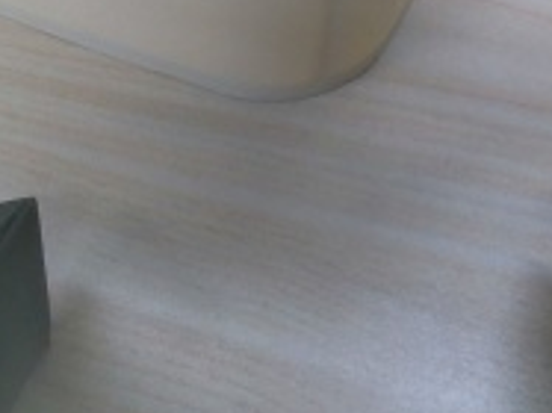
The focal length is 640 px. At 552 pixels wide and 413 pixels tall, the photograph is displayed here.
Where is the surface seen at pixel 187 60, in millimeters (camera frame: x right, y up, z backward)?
(-19, 32, -140)

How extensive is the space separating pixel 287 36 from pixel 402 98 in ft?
0.119

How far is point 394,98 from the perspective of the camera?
14.6 centimetres

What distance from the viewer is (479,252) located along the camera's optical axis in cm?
13.1

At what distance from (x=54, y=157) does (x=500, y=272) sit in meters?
0.096

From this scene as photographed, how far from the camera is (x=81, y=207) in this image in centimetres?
13.3

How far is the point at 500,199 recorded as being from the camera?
136mm

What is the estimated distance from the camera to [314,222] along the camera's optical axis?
0.133 metres

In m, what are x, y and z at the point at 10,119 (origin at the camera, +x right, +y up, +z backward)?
(-0.060, 0.020, -0.142)

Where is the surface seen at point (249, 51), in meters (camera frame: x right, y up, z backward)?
(-0.005, 0.032, -0.131)

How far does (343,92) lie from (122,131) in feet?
0.165

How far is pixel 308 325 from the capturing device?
123mm

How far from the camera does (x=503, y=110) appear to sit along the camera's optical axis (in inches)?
5.71

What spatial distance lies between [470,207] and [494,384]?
0.118ft

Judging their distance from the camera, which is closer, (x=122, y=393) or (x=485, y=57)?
(x=122, y=393)

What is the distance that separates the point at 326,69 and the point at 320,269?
0.042 metres

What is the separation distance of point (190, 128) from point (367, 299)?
0.053 metres

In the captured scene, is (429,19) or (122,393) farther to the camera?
(429,19)

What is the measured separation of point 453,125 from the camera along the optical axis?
0.143 m

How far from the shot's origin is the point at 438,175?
0.452ft
